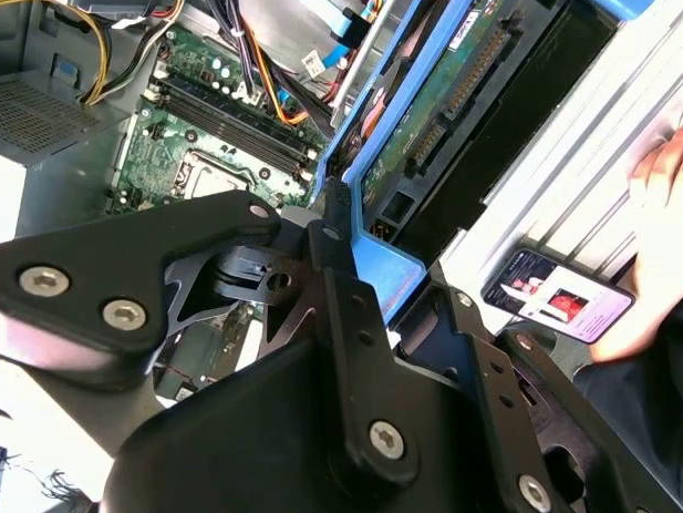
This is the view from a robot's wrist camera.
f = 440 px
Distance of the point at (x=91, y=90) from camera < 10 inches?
nope
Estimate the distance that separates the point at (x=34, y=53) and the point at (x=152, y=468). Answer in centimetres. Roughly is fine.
about 46 centimetres
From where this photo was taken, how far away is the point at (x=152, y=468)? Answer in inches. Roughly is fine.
about 2 inches
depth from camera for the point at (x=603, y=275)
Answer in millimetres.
about 485 millimetres
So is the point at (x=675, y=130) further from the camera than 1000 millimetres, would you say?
nope
